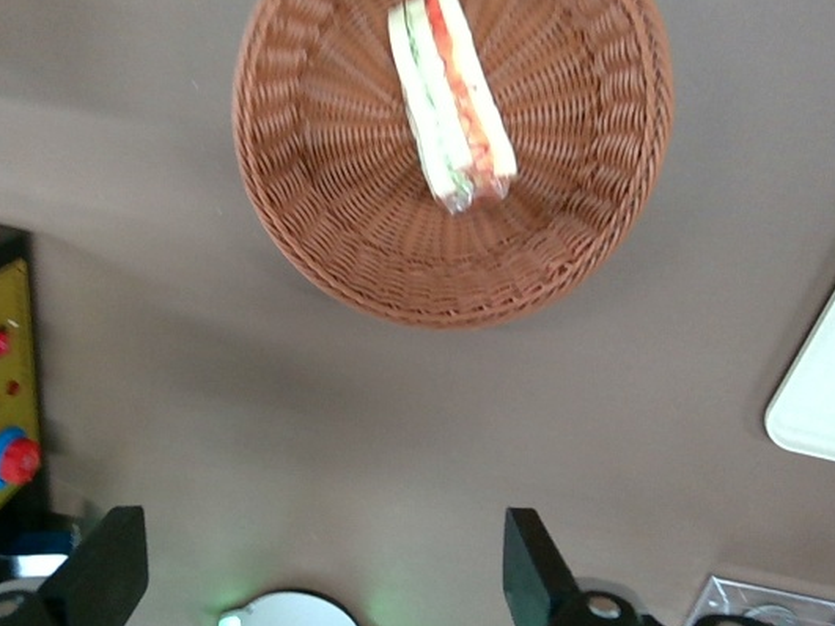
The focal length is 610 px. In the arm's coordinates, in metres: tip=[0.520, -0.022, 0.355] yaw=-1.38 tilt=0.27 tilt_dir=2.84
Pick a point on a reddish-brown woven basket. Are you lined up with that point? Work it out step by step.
Reddish-brown woven basket: pixel (568, 30)
Spot straight below the gripper: (413, 214)
Gap right in the image ≈ 0.105 m
Gap up in the image ≈ 0.132 m
Image right, in the arm's axes = (cos(yaw), sin(yaw)) = (cos(-1.38), sin(-1.38)) = (0.190, -0.982)
Image up, in the arm's axes = (-sin(yaw), cos(yaw)) = (0.982, 0.190)
Move = gap right * image right + gap up * image up = 0.105 * (0.190, -0.982) + 0.132 * (0.982, 0.190) = (0.150, -0.078) m
New position = tip + move = (0.520, -0.022) + (0.150, -0.078) = (0.670, -0.100) m
Distance to move = sqrt(0.150^2 + (-0.078)^2) = 0.169 m
Lined up (within 0.02 m)? 0.169 >= 0.02, so no
